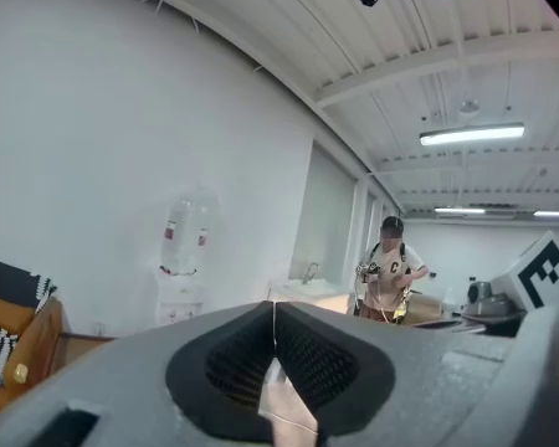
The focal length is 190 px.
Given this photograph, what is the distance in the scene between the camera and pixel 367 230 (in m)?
3.610

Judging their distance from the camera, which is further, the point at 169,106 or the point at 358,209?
the point at 358,209

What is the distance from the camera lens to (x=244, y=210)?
1519mm

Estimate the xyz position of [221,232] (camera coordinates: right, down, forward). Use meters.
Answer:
(-0.437, 0.073, 1.387)

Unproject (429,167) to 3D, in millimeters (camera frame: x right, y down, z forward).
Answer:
(2555, -926, 2637)

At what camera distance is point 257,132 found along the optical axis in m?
1.561

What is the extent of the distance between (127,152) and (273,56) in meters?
1.544

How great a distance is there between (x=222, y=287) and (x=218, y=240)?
38.4cm

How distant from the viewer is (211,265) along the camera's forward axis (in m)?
1.344

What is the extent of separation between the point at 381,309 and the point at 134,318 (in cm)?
197.7

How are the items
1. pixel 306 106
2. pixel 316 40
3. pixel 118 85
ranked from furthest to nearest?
pixel 306 106 > pixel 316 40 > pixel 118 85

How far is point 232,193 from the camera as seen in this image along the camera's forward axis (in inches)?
56.48

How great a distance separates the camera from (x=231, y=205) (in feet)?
4.712

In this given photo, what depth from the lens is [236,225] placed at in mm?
1476

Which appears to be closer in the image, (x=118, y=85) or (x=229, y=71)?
(x=118, y=85)

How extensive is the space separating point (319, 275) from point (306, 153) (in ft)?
5.468

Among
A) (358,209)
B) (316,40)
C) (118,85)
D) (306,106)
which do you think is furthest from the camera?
(358,209)

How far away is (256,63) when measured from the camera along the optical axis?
149.5 cm

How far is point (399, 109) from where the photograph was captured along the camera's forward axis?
72.93 inches

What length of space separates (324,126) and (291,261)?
1.840m

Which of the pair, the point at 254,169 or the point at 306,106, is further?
the point at 306,106

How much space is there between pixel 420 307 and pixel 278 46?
4377 millimetres

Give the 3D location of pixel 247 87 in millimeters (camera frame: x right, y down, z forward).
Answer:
(-284, -1239, 1455)
